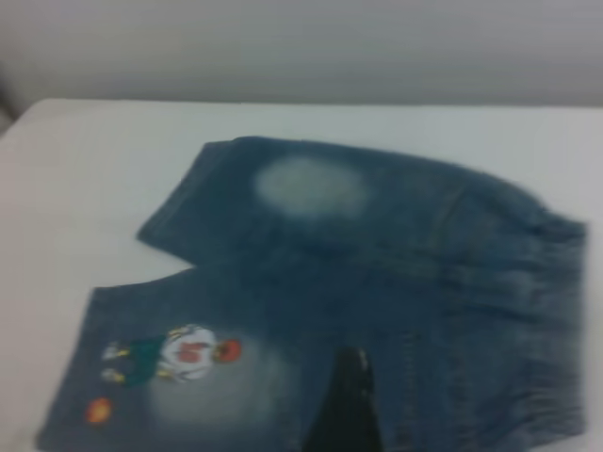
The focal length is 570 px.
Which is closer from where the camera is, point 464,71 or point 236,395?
point 236,395

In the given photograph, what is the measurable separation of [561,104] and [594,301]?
377 millimetres

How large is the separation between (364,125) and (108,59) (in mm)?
496

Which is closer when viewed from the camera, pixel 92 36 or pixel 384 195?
pixel 384 195

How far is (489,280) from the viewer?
1.783 feet

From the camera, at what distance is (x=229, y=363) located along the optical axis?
57.0 cm

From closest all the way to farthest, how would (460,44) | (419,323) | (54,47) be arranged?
(419,323), (460,44), (54,47)

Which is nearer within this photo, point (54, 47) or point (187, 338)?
point (187, 338)

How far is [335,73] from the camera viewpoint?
87.1 cm

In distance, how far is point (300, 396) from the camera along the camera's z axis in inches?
20.67

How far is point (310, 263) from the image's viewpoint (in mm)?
620

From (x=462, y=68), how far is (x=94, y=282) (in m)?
0.561

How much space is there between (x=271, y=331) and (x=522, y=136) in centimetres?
36.8

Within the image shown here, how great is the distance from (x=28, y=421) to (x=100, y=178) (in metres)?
0.359

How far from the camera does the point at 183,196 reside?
0.752 m

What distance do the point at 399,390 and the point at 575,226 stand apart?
23.5cm

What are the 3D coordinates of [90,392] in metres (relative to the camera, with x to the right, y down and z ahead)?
(-0.212, 0.166, 0.598)

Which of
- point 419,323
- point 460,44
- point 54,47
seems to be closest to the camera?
point 419,323

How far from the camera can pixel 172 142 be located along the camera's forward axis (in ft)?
2.749

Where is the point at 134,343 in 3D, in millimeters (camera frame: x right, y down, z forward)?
(-174, 120, 621)

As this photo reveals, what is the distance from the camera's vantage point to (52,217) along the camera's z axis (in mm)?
803

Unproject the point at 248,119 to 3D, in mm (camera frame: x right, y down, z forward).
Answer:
(-69, -164, 834)

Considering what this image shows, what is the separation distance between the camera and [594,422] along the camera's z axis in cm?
44.4
